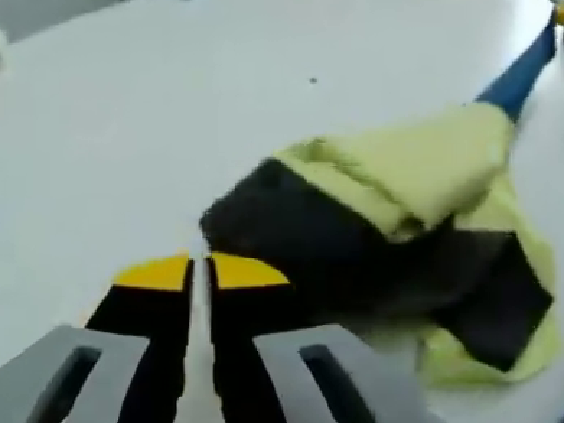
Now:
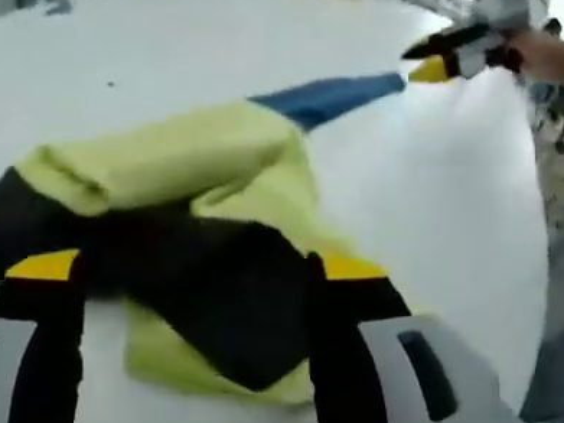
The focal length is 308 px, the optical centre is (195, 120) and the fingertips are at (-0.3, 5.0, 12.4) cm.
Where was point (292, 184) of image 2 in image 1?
[509, 191]
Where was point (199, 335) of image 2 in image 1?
[474, 335]
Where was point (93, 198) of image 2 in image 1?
[404, 221]
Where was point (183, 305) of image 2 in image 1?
[463, 311]
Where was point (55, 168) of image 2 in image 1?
[351, 176]
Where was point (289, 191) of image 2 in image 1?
[507, 199]
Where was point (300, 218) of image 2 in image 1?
[520, 226]
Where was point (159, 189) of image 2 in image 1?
[447, 205]
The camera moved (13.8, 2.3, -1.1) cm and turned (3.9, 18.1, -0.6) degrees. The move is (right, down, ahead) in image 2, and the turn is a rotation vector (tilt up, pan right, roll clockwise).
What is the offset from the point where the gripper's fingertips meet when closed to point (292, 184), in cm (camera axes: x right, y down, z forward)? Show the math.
Same point in image 1: (509, 191)
Lens distortion: too large to triangulate
Depth ≈ 25.2 cm
Right of the camera ≈ 8.3 cm
Down from the camera ≈ 5.5 cm
Offset = (right, down, depth) − fingertips = (8.3, 5.5, 25.2) − (-0.3, 5.0, 12.4) = (8.6, 0.5, 12.8) cm
Between the fingers? no
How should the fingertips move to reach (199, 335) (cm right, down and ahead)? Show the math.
Same point in image 1: (474, 335)
Lens distortion: too large to triangulate
Depth ≈ 14.3 cm
Right of the camera ≈ 0.2 cm
Down from the camera ≈ 12.2 cm
Offset = (right, down, depth) − fingertips = (0.2, 12.2, 14.3) − (-0.3, 5.0, 12.4) = (0.5, 7.2, 1.9) cm
Between the fingers? no
